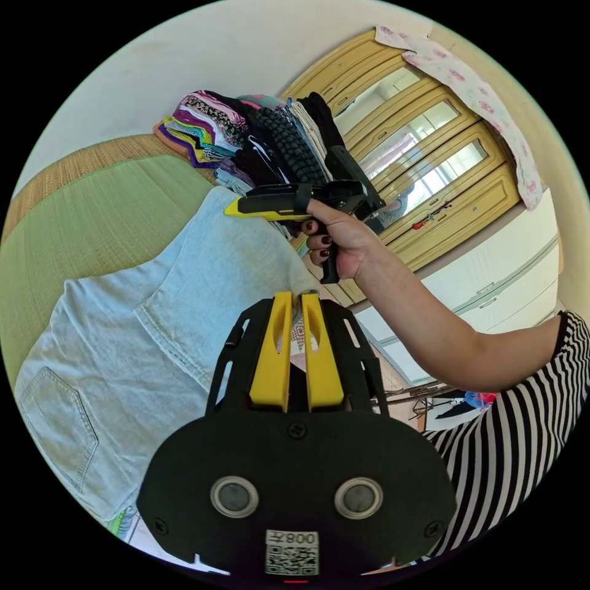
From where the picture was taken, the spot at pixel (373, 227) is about 127.3 centimetres away.
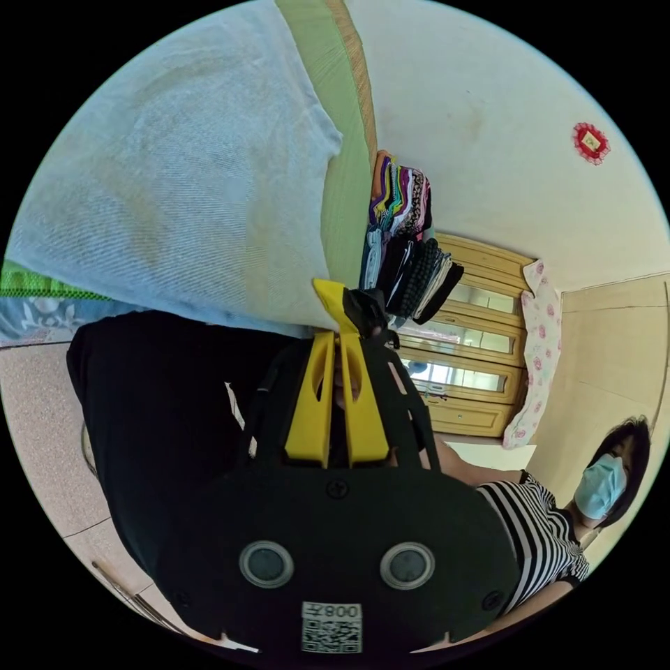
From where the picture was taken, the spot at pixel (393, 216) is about 89.9 centimetres away.
